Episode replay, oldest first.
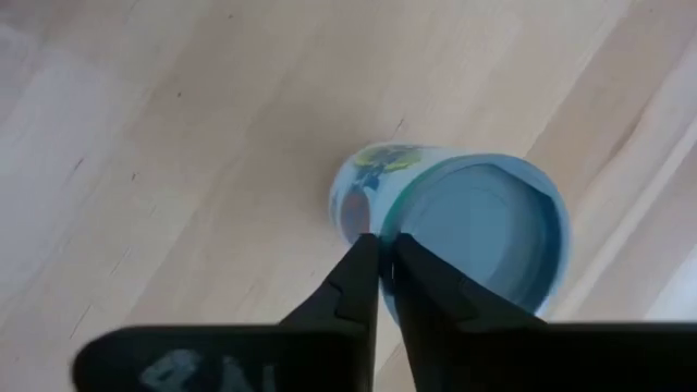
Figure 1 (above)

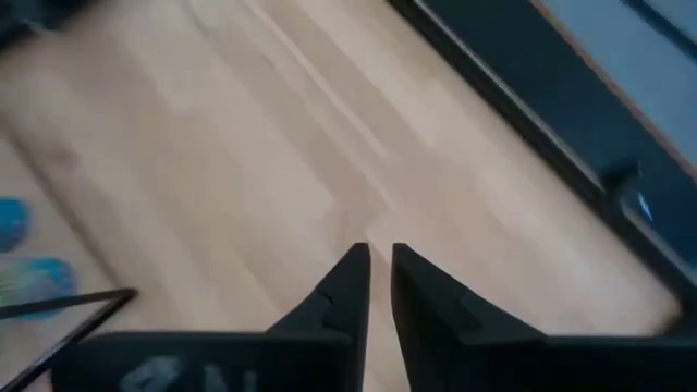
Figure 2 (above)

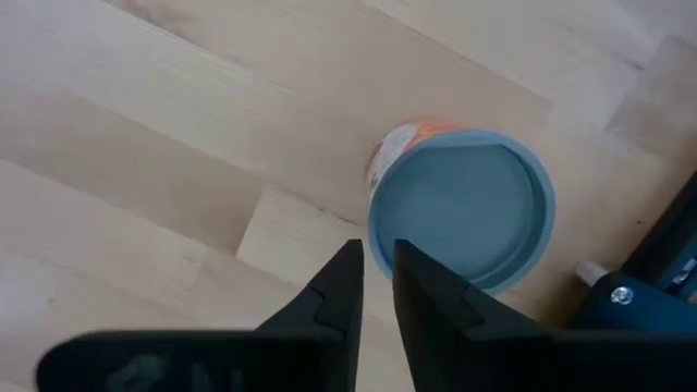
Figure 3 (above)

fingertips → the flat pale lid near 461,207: 0.036 m
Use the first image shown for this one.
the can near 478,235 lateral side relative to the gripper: right
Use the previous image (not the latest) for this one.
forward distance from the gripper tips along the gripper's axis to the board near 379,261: 0.291 m
